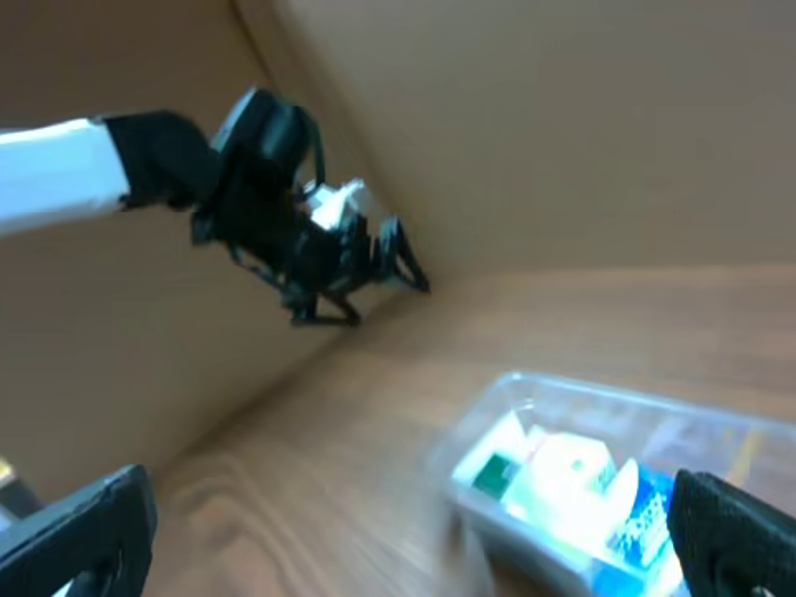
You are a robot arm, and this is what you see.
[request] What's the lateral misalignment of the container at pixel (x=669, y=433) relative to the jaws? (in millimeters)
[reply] Right by 194mm.
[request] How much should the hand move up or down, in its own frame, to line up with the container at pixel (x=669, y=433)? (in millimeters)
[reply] Down by 208mm.
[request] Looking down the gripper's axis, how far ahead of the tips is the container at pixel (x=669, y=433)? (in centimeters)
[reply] ~27.6cm.
